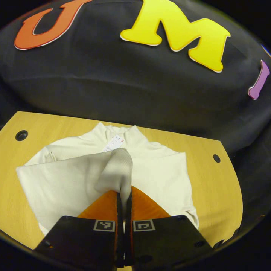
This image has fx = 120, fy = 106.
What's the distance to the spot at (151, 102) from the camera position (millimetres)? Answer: 392
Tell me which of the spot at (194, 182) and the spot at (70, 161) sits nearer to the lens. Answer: spot at (70, 161)
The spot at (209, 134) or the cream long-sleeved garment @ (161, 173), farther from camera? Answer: spot at (209, 134)
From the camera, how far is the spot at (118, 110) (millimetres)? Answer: 409
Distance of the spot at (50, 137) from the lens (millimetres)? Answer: 342
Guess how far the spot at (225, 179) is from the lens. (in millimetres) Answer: 394
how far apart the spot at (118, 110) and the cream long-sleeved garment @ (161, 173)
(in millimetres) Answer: 276
